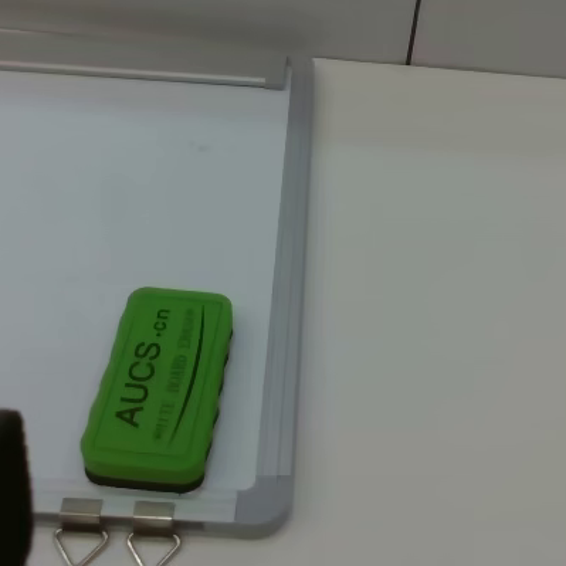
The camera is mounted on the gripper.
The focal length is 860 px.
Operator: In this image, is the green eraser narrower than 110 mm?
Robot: yes
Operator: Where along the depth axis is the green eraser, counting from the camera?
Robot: approximately 425 mm
